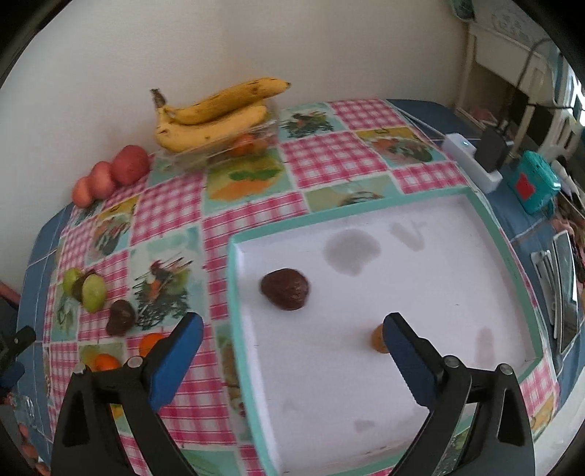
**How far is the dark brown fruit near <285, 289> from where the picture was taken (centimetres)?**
18.2 centimetres

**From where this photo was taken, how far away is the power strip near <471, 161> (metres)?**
0.242 metres

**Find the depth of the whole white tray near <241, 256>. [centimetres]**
22.6 centimetres

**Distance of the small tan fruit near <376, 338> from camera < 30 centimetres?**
yes

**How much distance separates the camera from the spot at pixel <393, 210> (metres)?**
0.224 metres

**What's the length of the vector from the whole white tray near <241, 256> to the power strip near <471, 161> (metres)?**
0.360 metres

